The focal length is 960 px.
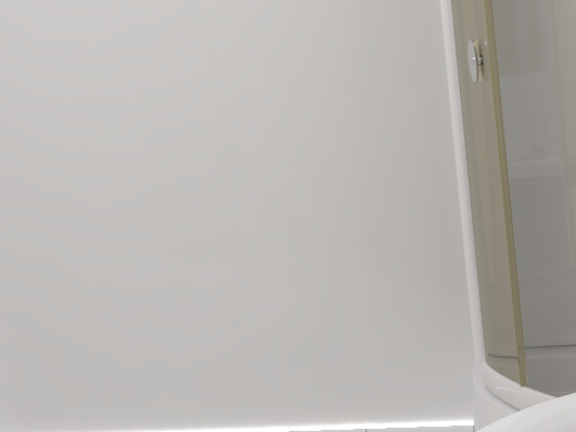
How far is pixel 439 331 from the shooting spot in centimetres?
306

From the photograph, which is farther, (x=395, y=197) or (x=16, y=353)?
(x=16, y=353)

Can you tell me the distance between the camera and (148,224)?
10.4 ft

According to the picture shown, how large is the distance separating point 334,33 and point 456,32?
54 centimetres

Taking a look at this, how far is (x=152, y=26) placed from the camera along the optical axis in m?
3.07

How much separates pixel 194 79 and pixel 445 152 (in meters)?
0.82

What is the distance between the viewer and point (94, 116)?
314 cm

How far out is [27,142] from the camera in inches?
126

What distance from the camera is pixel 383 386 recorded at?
312cm

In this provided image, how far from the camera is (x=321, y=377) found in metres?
3.15

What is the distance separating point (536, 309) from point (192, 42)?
4.43 feet

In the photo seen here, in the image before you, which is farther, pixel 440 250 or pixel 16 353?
pixel 16 353

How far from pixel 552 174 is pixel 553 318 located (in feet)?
1.44

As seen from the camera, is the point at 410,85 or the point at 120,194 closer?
the point at 410,85

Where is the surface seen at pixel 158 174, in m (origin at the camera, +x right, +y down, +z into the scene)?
(-0.42, -0.14, 3.13)

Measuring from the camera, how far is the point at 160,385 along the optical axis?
324 centimetres

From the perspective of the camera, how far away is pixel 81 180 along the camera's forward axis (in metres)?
3.18

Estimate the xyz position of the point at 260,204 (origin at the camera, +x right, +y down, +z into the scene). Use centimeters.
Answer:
(-9, -4, 309)

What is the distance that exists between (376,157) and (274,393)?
2.76 ft

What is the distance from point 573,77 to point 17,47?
1.77 m

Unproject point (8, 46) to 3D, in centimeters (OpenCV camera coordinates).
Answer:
(-94, -57, 315)
